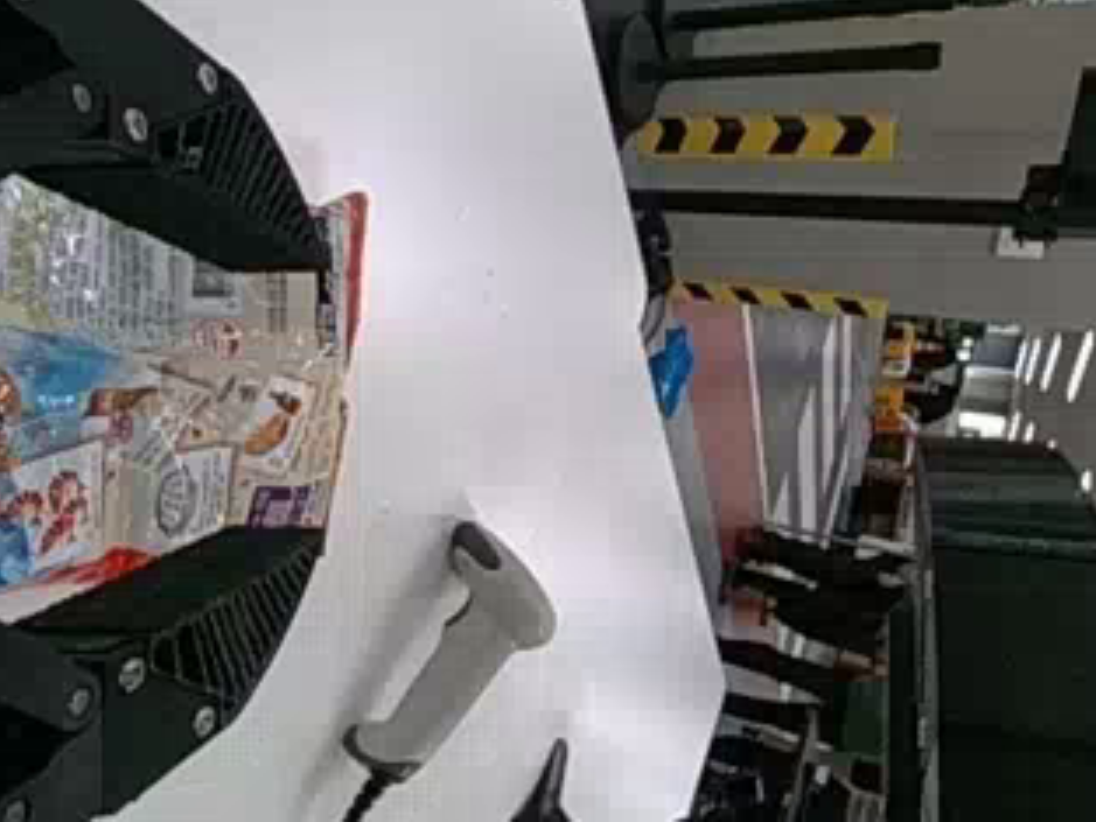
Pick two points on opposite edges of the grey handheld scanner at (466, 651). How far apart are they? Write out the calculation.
Physical size ≈ 14.7 cm
Edge pixels: (399, 780), (516, 557)
Apparent size = √((516 − 399)² + (780 − 557)²) = 252 px
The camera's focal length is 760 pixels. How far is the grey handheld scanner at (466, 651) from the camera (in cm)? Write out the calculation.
Depth = focal length × physical size / apparent size = 760 × 14.7 / 252 = 44.3 cm
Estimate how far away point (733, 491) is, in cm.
450.9
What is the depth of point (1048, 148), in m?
2.028
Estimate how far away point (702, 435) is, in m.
3.713
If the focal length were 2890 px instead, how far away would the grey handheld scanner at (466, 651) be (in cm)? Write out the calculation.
Depth = focal length × physical size / apparent size = 2890 × 14.7 / 252 = 168.6 cm
